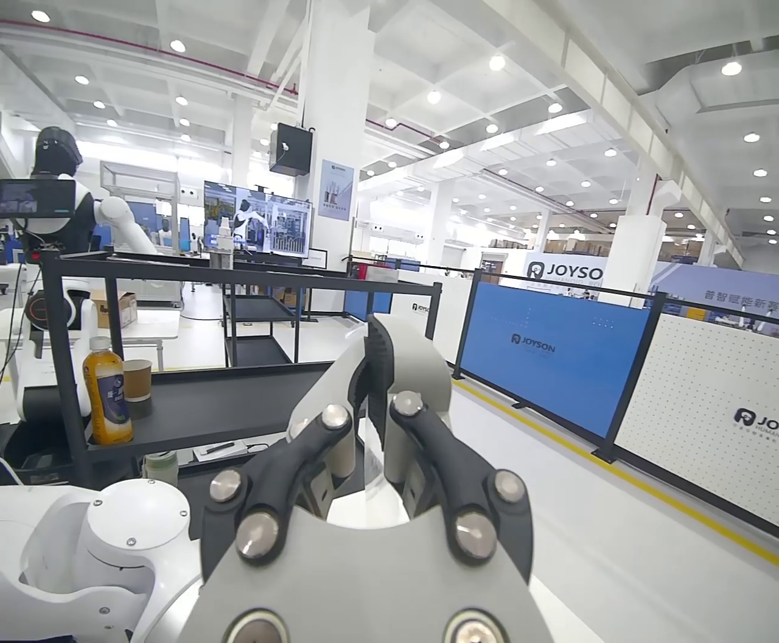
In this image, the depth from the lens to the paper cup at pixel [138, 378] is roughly 26.3 in.
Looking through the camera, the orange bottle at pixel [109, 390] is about 20.3 in away.
